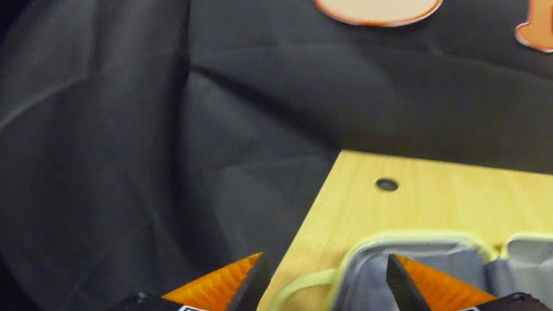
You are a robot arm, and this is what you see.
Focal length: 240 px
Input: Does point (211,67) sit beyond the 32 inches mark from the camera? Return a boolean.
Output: false
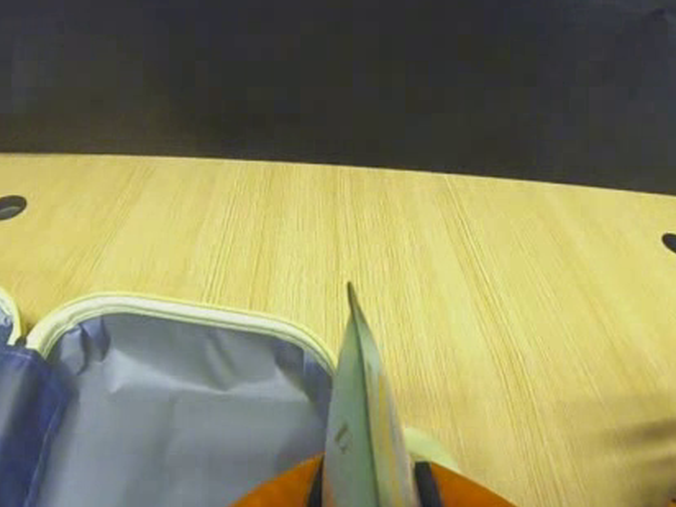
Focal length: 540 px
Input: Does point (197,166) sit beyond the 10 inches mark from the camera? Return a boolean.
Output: true
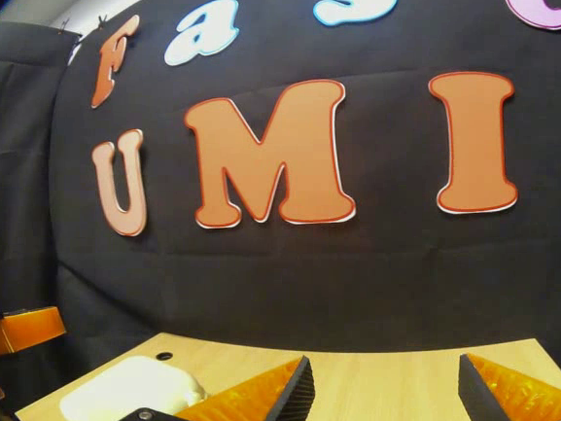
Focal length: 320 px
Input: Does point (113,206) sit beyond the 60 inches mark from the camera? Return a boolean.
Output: false
